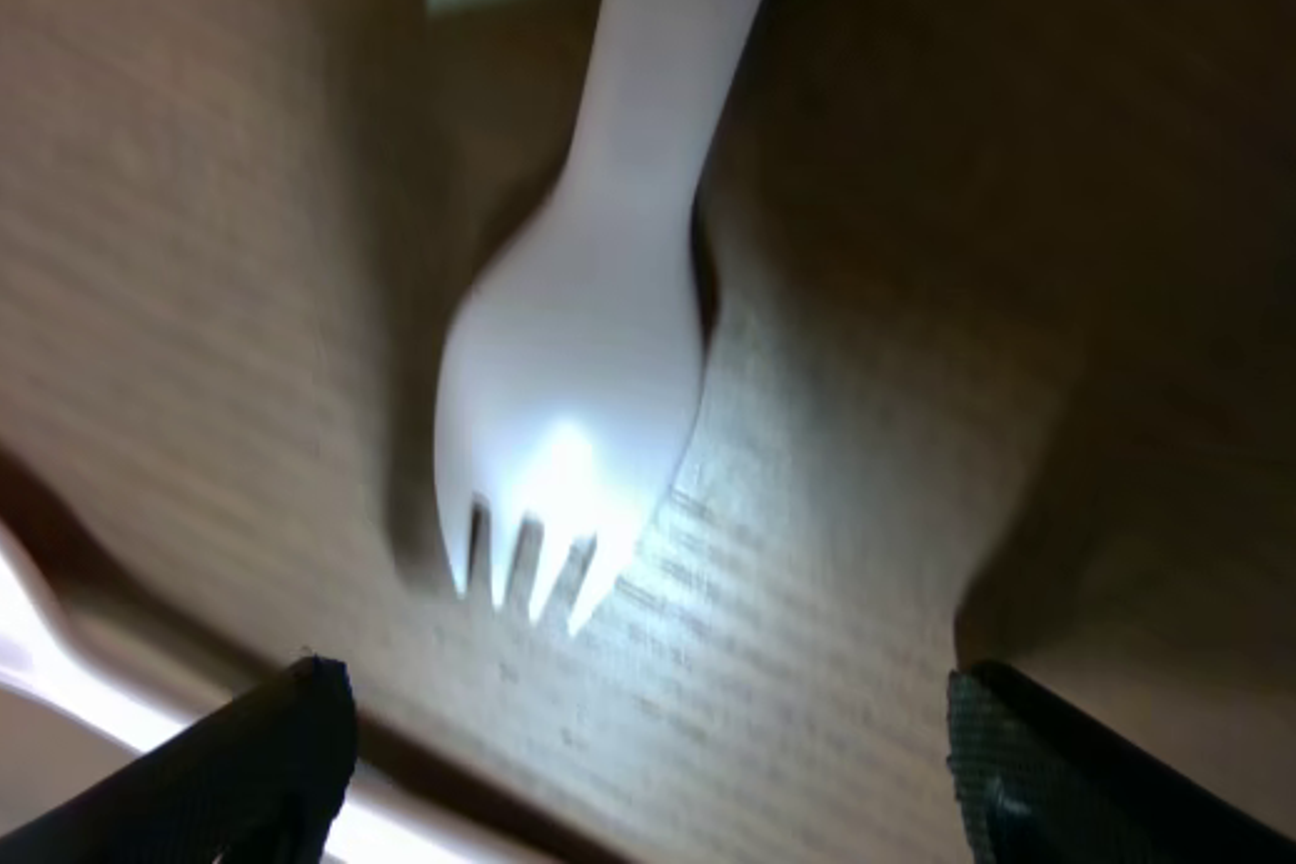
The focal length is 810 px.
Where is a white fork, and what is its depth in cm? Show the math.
Position in the image: (573, 353)
Endpoints: (488, 269), (695, 303)
Apparent span = √((695 − 488)² + (303 − 269)²) = 210 px
True span ≈ 2.1 cm
Depth = focal length × true span / apparent span = 810 × 2.1 / 210 = 8.1 cm
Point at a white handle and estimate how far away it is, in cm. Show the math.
Position in the image: (677, 6)
Endpoints: (593, 56), (725, 93)
Apparent span = √((725 − 593)² + (93 − 56)²) = 137 px
True span ≈ 1.2 cm
Depth = focal length × true span / apparent span = 810 × 1.2 / 137 = 7.1 cm
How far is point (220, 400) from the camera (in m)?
0.099
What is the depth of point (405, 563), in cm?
10.7
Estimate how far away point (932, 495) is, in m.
0.091
